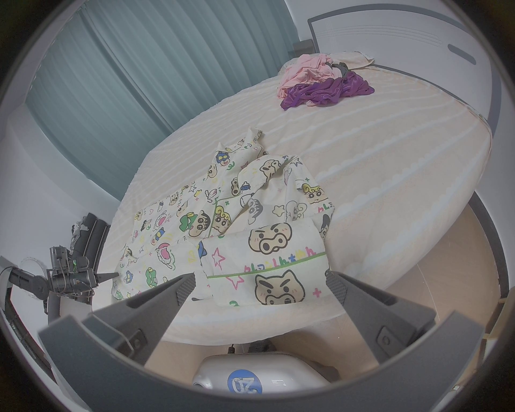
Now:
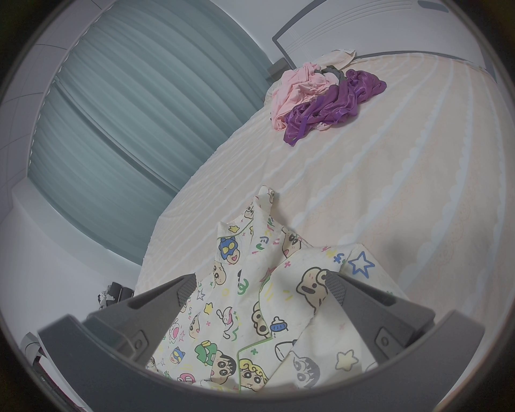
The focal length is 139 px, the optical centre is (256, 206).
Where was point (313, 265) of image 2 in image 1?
[271, 158]
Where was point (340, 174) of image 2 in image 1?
[305, 130]
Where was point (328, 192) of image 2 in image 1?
[293, 137]
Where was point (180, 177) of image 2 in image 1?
[179, 119]
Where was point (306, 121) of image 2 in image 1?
[299, 96]
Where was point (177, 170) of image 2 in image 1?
[179, 111]
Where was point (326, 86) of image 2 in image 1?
[329, 78]
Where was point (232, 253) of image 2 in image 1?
[225, 160]
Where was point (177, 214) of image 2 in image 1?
[173, 147]
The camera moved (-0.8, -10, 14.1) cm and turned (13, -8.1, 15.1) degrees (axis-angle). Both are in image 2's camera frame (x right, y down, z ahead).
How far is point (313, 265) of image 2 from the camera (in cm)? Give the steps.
Same point in image 1: (271, 158)
Lens distortion: too large to triangulate
Estimated depth ≈ 12.7 cm
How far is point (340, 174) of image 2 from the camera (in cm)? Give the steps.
Same point in image 1: (305, 130)
Lens distortion: too large to triangulate
Estimated depth ≈ 19.6 cm
